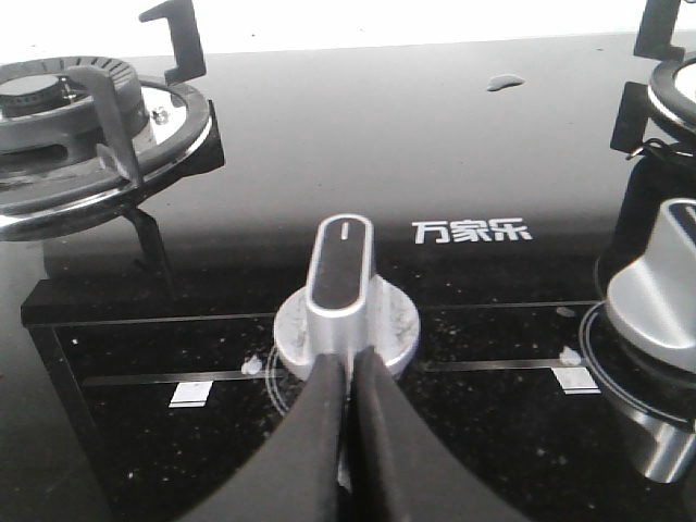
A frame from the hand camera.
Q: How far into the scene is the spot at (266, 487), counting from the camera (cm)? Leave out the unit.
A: 6.6
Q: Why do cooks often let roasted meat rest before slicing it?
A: Resting helps the meat keep more of its juices when it is cut.
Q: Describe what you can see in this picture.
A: A close view of a black, glossy gas cooktop shows silver knobs, parts of two burners with black supports, and white Chinese lettering, with dark gripper fingers reaching in from the bottom.
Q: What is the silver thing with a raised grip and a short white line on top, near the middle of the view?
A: A stove control knob
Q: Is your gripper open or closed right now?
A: My gripper looks closed, with its dark fingers together.
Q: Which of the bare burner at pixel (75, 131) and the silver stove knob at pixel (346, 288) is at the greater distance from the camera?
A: bare burner
